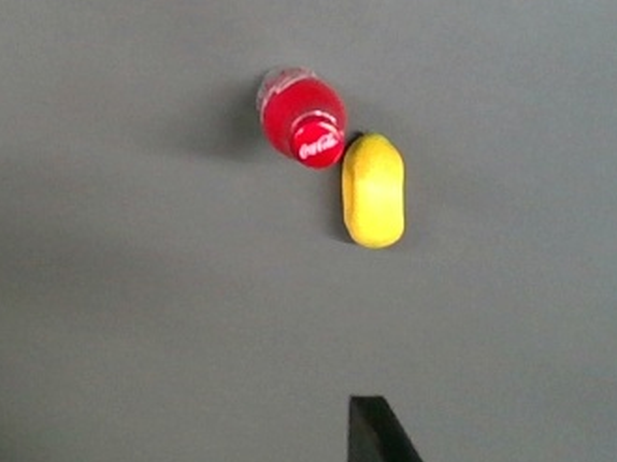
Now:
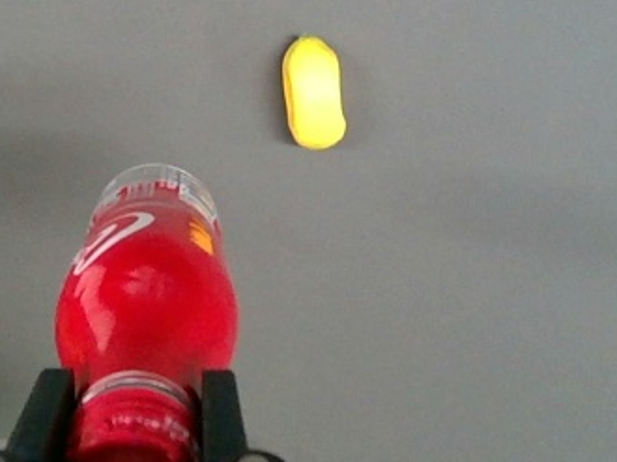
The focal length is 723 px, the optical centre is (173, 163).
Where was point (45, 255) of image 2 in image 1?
[77, 330]
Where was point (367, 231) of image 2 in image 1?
[412, 339]
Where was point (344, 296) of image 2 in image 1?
hidden
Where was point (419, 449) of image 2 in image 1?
out of view
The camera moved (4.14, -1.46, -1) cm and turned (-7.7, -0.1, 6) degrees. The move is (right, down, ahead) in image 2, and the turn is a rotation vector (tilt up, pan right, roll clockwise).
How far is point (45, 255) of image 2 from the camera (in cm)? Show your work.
Same point in image 1: (77, 330)
Lens distortion: small
With the camera's turn undone = (77, 330) rotated by (7.7, 0.1, -6) degrees = (93, 239)
Parallax in x = 93 - 45 = 48 px
Pixels from centre = 93 - 173 = -80 px
Depth = (focal length · move right - pixels from centre · move ahead) / parallax = (723 · 4.14 - (-80) · (-1)) / 48 = (2993.22 - 80) / 48 = 2913.22 / 48 = 60.7 cm
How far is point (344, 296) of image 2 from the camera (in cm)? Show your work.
Same point in image 1: hidden, so can't triangulate
Depth ≈ 62.0 cm
